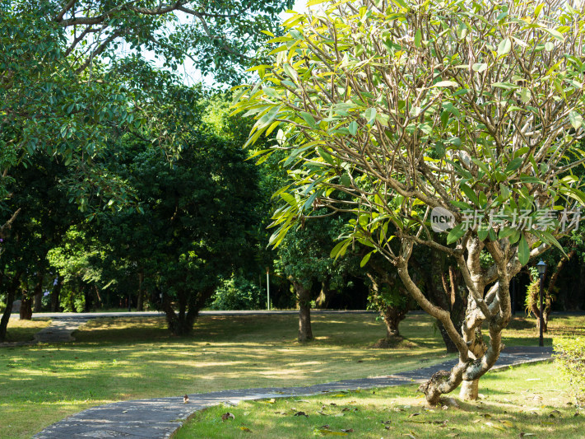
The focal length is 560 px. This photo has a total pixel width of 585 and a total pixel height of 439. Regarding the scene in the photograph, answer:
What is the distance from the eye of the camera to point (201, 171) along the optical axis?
826 inches

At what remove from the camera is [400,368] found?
530 inches

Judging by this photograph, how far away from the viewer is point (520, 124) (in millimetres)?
5436

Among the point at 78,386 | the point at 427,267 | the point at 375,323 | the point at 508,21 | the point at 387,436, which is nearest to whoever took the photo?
the point at 508,21

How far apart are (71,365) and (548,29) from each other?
1393 cm

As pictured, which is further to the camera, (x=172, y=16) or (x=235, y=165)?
(x=235, y=165)

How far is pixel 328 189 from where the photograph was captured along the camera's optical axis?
520 centimetres

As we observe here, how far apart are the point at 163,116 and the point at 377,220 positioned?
19.9ft

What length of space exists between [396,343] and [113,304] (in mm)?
30882

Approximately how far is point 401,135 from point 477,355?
382 cm

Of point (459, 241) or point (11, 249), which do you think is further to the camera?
point (11, 249)

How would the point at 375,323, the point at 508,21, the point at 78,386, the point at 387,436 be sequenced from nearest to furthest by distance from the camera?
the point at 508,21 < the point at 387,436 < the point at 78,386 < the point at 375,323

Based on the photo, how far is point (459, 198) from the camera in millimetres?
5808

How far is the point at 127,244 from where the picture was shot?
2088 cm

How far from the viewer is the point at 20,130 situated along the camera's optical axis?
28.5 ft

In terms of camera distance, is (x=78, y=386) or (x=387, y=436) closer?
(x=387, y=436)

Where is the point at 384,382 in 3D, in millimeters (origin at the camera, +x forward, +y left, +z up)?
(10387, -1691, -2991)

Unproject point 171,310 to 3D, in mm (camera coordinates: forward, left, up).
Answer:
(23036, 4953, -3706)

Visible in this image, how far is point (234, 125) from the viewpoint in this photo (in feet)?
92.0

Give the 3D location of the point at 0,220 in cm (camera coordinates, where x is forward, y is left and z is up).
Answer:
(1747, 911, -3)

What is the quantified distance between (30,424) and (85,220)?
14701 mm

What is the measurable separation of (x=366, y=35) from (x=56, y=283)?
34.2 meters

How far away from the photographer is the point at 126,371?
1329 cm
